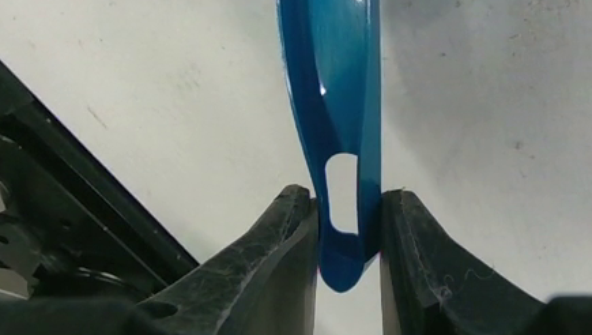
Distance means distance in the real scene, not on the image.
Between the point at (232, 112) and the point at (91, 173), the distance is 7.5 cm.
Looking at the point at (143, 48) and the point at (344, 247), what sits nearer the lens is the point at (344, 247).
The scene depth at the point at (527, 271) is 23.4 cm.
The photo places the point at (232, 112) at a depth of 20.4 cm.
